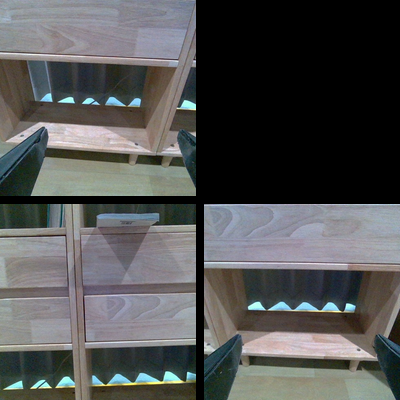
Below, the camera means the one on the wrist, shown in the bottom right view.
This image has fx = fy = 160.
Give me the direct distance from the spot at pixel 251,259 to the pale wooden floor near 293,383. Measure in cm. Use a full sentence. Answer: The actual distance between the spot at pixel 251,259 and the pale wooden floor near 293,383 is close to 51.2 centimeters.
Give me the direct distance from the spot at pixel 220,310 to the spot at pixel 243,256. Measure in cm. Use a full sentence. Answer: The actual distance between the spot at pixel 220,310 and the spot at pixel 243,256 is close to 24.6 centimeters.
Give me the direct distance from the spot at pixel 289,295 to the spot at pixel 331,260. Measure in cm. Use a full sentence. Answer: The actual distance between the spot at pixel 289,295 and the spot at pixel 331,260 is close to 49.7 centimeters.
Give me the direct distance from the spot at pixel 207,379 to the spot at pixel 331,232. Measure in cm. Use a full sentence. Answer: The actual distance between the spot at pixel 207,379 and the spot at pixel 331,232 is close to 33.5 centimeters.
